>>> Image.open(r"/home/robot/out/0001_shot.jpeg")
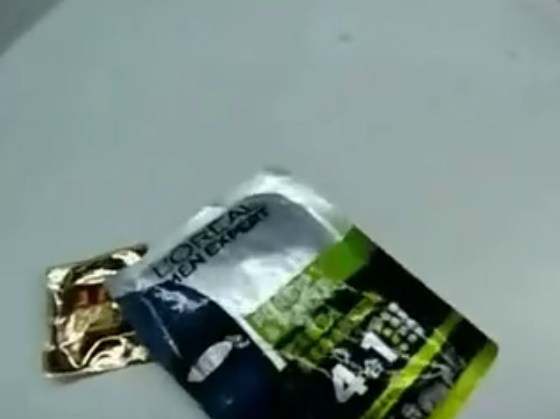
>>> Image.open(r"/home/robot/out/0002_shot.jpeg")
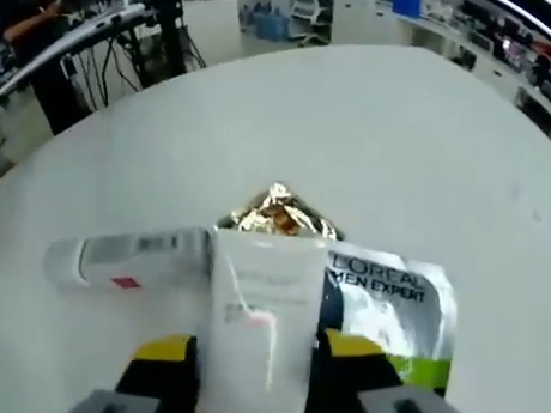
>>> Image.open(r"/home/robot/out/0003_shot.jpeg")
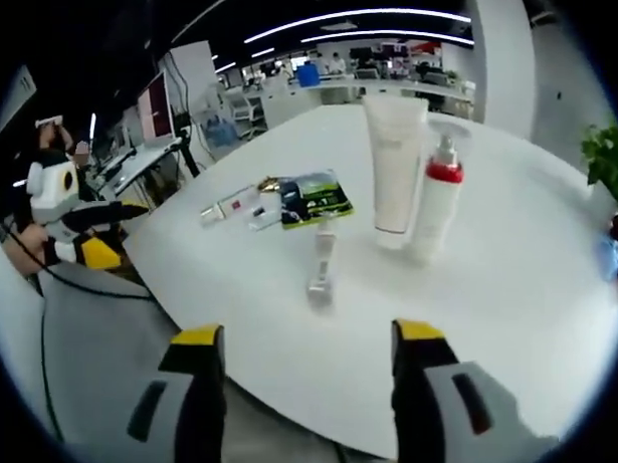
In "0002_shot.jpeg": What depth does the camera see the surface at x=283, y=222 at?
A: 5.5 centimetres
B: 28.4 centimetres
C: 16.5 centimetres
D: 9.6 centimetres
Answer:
C
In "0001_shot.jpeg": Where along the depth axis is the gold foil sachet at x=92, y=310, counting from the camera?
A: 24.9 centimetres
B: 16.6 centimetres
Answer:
B
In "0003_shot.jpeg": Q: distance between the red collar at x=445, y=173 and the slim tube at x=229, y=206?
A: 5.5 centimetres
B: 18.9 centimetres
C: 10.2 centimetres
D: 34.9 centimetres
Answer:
D
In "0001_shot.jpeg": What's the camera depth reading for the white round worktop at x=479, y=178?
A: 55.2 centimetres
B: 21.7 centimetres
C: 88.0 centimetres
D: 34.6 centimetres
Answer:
B
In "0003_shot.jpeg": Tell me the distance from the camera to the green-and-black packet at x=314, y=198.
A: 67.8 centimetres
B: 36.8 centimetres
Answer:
B
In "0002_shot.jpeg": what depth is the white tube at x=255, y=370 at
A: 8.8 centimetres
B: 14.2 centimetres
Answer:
A
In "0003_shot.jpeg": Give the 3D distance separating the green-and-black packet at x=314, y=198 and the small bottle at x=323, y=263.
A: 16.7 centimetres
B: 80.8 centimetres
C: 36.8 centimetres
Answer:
A
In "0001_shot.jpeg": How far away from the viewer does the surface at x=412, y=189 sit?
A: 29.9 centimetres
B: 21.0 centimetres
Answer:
B
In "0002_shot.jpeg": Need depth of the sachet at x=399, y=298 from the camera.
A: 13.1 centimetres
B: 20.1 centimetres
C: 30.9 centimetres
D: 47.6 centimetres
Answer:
A
